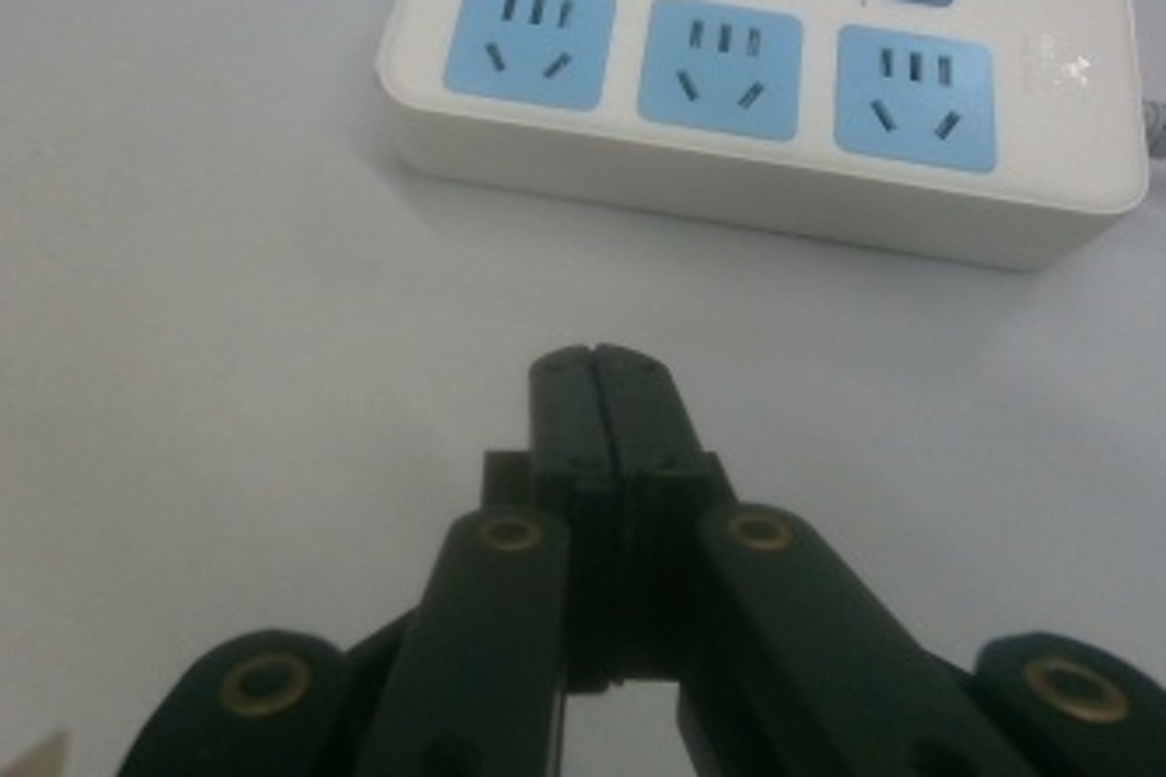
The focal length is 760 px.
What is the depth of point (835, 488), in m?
0.17
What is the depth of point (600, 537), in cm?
8.1
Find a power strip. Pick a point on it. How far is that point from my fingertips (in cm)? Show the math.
Where the fingertips would meet: at (584, 400), depth ≈ 11.2 cm
Power strip: at (856, 89), depth ≈ 16.5 cm
Forward = object depth - fingertip depth = 16.5 - 11.2 = 5.3 cm
Right of the fingertips ≈ 6.3 cm
Down from the fingertips ≈ -6.5 cm
Straight-line distance = sqrt(forward^2 + right^2 + down^2) = sqrt(5.3^2 + 6.3^2 + (-6.5)^2) = 10.5 cm
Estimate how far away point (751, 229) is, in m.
0.19
